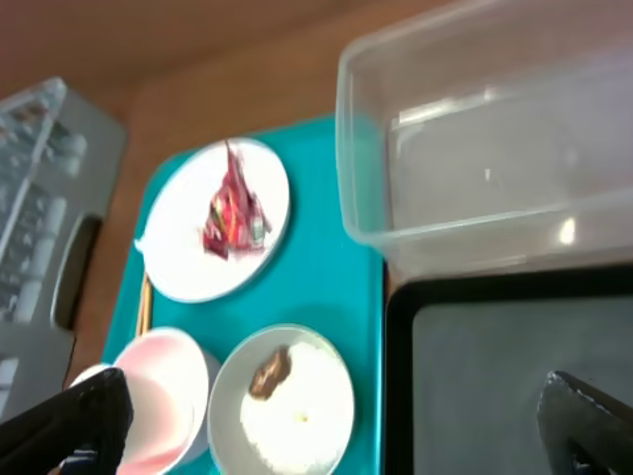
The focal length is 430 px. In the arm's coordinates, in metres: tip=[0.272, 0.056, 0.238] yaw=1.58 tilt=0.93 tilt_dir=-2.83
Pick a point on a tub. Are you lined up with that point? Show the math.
Tub: pixel (547, 132)
Spot straight below the gripper: (464, 425)
Gap right in the image ≈ 0.097 m
Gap up in the image ≈ 0.227 m
Image right, in the arm's axes = (cos(yaw), sin(yaw)) = (cos(1.58), sin(1.58)) = (-0.009, 1.000)
Image up, in the arm's axes = (-sin(yaw), cos(yaw)) = (-1.000, -0.009)
Move = gap right × image right + gap up × image up = 0.097 × (-0.009, 1.000) + 0.227 × (-1.000, -0.009) = (-0.228, 0.095) m
New position = tip + move = (0.272, 0.056) + (-0.228, 0.095) = (0.044, 0.151) m
Distance to move = √((-0.228)² + 0.095²) = 0.247 m
Lined up (within 0.02 m)? 0.247 ≥ 0.02, so no
